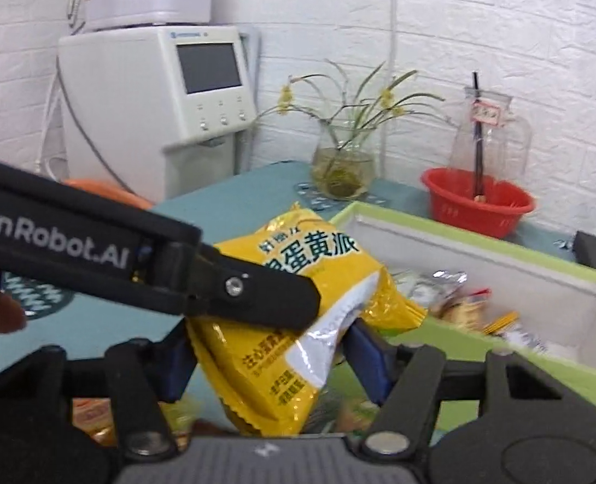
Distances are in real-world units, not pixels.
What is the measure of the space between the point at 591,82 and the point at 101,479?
2.449 feet

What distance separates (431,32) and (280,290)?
680 mm

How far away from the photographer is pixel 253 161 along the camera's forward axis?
0.91 meters

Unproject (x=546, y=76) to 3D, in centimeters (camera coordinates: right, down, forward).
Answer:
(41.7, -26.7, 54.3)

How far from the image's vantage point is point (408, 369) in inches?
3.38

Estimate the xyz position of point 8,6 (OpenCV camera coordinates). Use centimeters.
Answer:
(-70.2, -57.5, 68.4)

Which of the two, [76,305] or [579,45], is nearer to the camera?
[76,305]

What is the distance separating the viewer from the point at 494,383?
77 millimetres

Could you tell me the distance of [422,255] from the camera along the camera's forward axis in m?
0.39

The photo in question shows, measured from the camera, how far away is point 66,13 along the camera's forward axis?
829 millimetres

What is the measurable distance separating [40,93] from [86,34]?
26.3cm

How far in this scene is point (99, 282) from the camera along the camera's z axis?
0.224 ft

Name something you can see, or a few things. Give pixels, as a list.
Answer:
- yellow packet (311, 256)

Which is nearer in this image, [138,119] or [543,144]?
[543,144]

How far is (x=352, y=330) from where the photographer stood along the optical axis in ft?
0.40

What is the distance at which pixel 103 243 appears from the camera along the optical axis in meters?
0.07

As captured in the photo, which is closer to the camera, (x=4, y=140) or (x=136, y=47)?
(x=136, y=47)

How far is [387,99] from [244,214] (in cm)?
28.0
